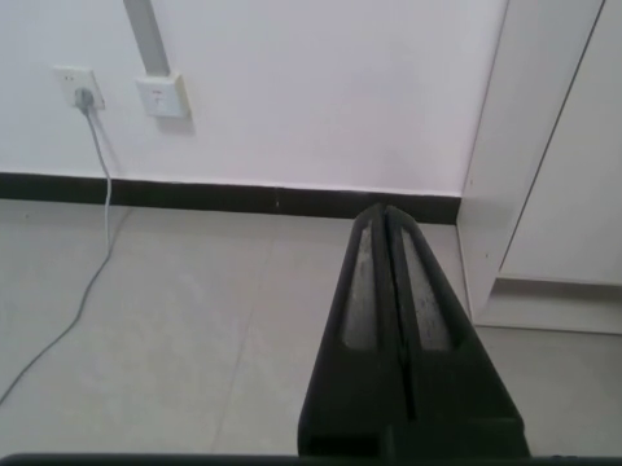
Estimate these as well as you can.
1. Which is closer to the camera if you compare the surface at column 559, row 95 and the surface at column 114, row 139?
The surface at column 559, row 95
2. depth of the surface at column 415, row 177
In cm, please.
78.9 cm
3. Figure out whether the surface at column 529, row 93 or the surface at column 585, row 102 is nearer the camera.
The surface at column 585, row 102
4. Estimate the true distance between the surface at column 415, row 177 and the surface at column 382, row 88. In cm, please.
18.5 cm
